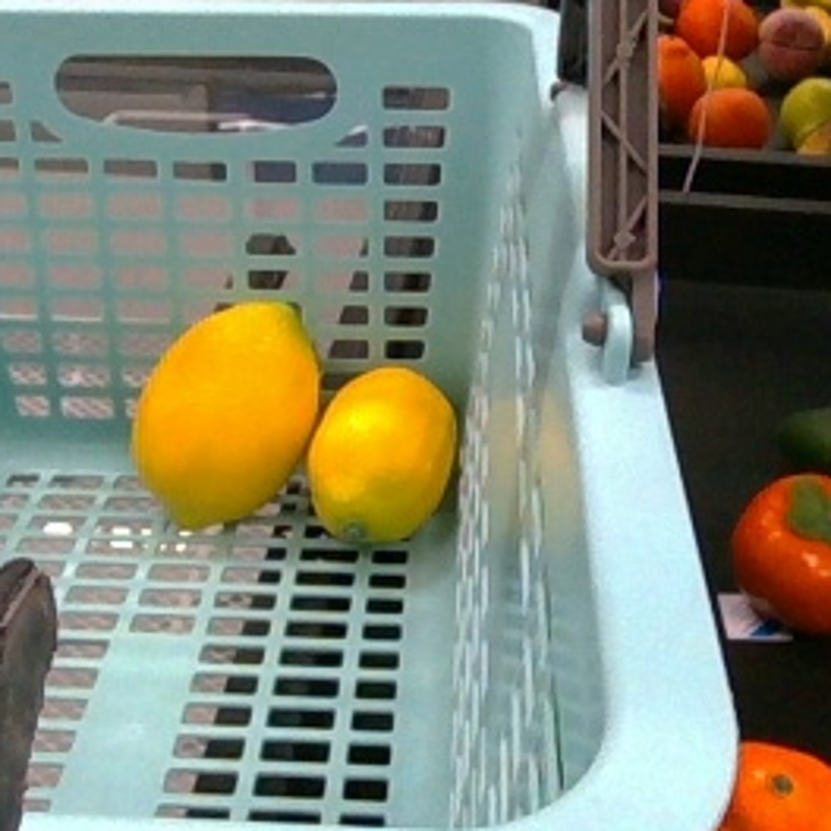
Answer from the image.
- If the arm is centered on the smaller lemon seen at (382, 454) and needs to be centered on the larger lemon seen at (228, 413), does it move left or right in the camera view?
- left
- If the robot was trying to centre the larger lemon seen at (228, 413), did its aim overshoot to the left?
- no
